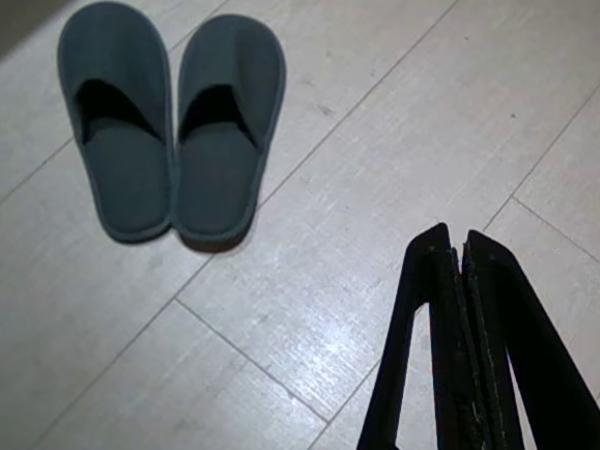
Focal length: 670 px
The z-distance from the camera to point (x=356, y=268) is 69.0 centimetres.
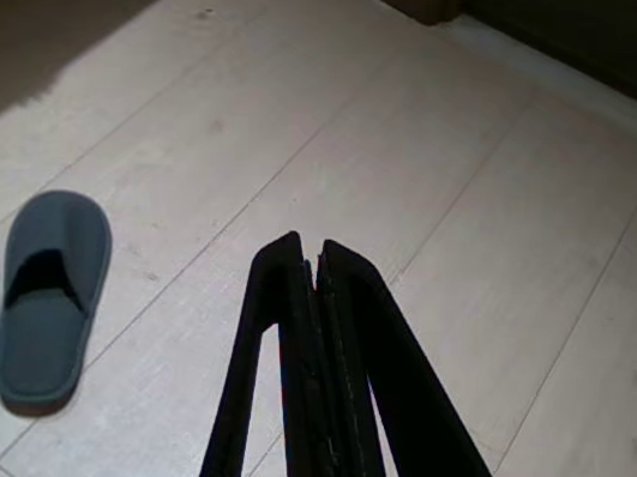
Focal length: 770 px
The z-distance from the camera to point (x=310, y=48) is 113.9 centimetres.
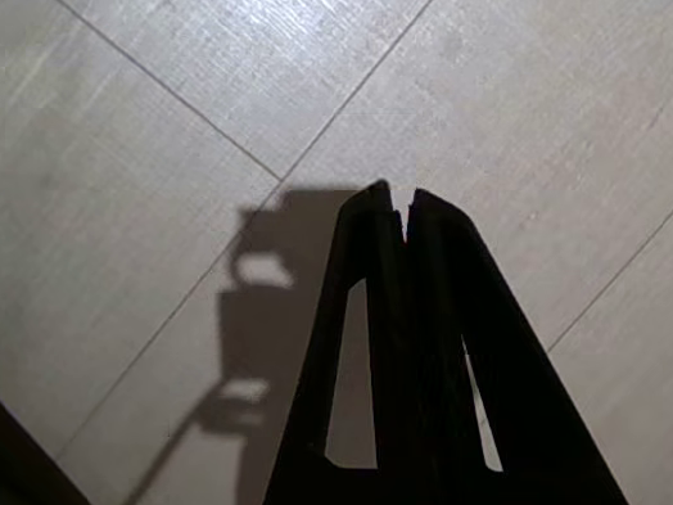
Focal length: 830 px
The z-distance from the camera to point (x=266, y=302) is 51.2 centimetres.
